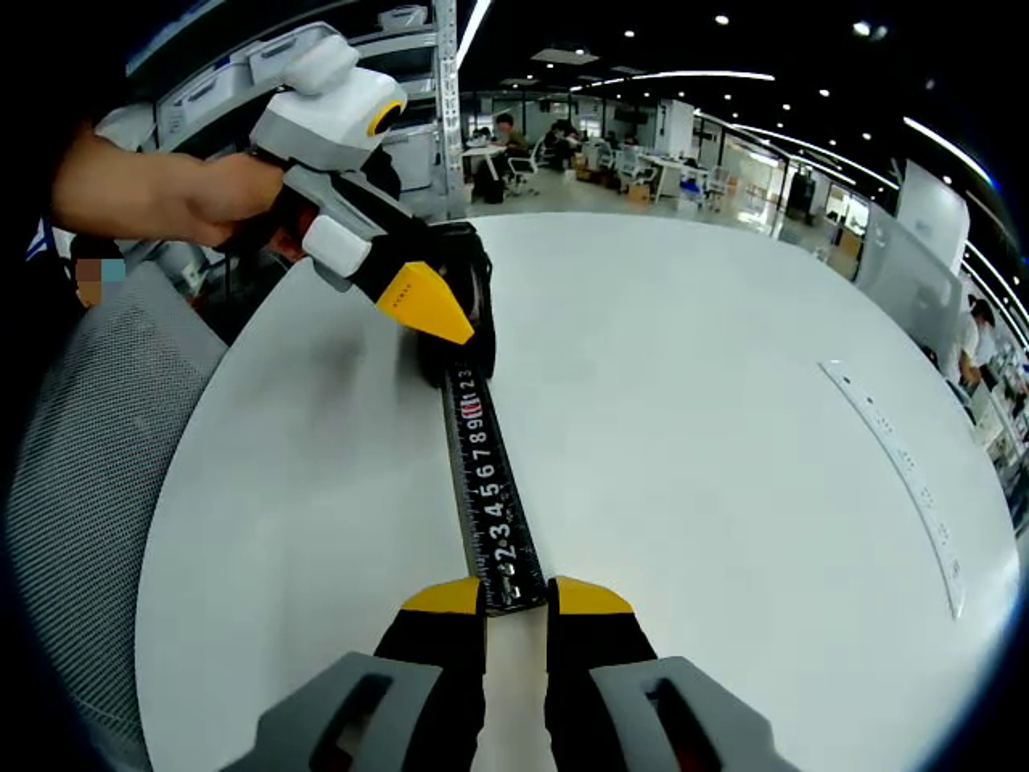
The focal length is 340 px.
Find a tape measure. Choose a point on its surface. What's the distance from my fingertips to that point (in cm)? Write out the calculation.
Where the fingertips would meet: at (528, 567), depth ≈ 12.5 cm
Tape measure: at (494, 526), depth ≈ 12.5 cm
Ahead = object depth - fingertip depth = 12.5 - 12.5 = 0.0 cm
Right of the fingertips ≈ -1.3 cm
Down from the fingertips ≈ -1.8 cm
Straight-line distance = sqrt(ahead^2 + right^2 + down^2) = sqrt(0.0^2 + (-1.3)^2 + (-1.8)^2) = 2.2 cm
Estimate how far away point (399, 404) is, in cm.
19.3
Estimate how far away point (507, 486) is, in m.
0.138
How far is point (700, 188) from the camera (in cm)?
334.1
